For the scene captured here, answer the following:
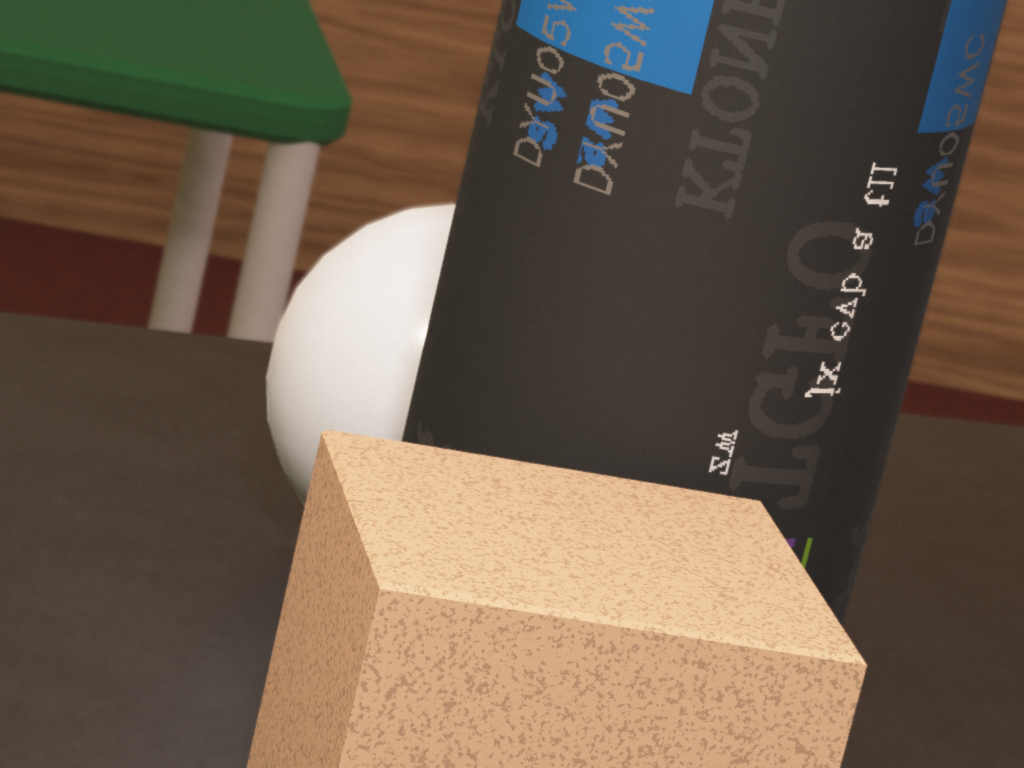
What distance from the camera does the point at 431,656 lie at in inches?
21.83

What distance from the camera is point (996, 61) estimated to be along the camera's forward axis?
377.0 centimetres

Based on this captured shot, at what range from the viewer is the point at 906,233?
0.632 m

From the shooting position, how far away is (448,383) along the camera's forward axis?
0.646 m

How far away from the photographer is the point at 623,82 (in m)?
0.618

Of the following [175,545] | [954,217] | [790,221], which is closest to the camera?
[790,221]

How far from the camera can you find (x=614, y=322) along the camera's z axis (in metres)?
0.625

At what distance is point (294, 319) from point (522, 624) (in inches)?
7.33

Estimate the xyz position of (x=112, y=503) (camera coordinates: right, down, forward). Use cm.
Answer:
(-7.2, 2.1, 75.0)

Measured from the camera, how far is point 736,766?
567 mm

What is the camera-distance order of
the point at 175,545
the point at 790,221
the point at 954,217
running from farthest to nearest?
the point at 954,217, the point at 175,545, the point at 790,221

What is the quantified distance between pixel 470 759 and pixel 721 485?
0.286ft

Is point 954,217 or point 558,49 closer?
point 558,49

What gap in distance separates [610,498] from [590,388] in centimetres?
2.5

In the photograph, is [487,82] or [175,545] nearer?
[487,82]

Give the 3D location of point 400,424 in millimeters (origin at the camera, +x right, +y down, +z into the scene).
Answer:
(-19, 7, 714)

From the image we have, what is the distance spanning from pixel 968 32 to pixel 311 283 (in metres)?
0.154

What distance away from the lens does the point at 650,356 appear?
2.049 ft

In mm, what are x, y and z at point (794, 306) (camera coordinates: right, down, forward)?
(42, -12, 624)

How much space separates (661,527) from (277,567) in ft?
0.491

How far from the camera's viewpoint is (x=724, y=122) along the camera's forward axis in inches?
24.18

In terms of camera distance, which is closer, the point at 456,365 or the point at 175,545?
the point at 456,365

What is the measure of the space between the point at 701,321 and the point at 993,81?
125.60 inches
